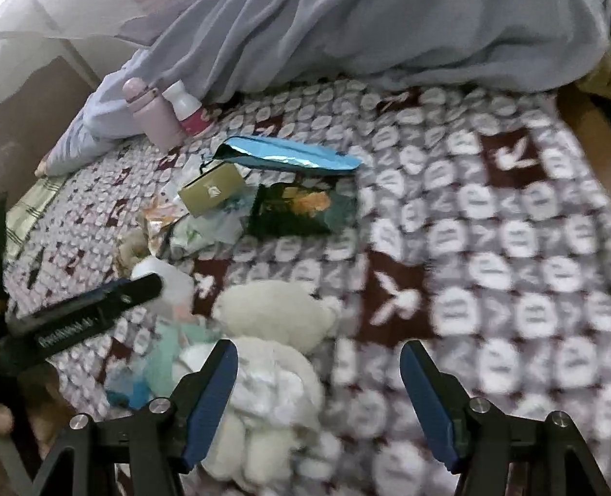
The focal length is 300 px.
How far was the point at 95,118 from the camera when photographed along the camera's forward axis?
617 mm

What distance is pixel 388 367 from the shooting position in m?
0.146

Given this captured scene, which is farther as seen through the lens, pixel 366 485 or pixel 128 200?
pixel 128 200

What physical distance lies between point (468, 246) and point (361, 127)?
167 mm

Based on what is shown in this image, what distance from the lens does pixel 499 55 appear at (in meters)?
0.180

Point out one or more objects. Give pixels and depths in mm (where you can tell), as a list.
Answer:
- blue wrapper (286, 158): 215 mm
- dark green snack bag (298, 213): 231 mm
- white plush toy (273, 337)

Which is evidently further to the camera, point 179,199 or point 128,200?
point 128,200

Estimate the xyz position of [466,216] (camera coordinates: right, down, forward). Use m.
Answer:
(0.104, -0.022, 0.174)

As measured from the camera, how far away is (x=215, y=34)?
1.083ft

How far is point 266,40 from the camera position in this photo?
0.295 meters

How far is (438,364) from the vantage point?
5.04 inches

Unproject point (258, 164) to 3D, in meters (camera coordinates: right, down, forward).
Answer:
(-0.036, -0.065, 0.226)

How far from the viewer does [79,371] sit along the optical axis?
0.902 feet

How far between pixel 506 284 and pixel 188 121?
0.495m

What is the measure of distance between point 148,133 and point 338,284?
49.3 cm

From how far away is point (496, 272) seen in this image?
14.6 centimetres

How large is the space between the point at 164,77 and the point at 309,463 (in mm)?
571

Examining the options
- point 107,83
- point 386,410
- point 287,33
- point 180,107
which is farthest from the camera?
point 107,83
